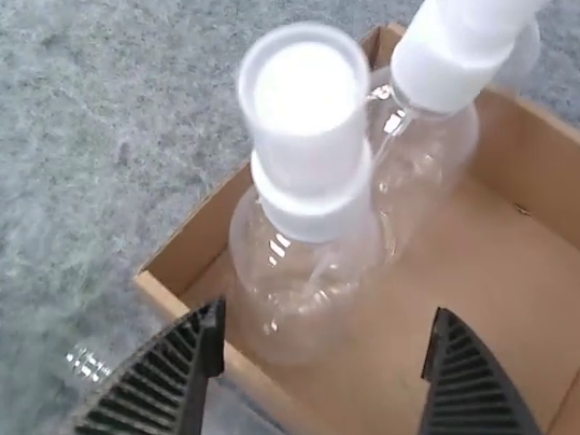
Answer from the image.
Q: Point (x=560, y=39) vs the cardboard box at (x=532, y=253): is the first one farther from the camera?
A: yes
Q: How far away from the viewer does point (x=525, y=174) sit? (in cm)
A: 27.1 cm
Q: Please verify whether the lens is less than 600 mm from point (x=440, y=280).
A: yes
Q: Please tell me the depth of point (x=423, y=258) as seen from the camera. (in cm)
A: 27.3 cm
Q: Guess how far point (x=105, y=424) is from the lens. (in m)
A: 0.088 m
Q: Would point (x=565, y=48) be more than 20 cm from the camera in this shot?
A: yes
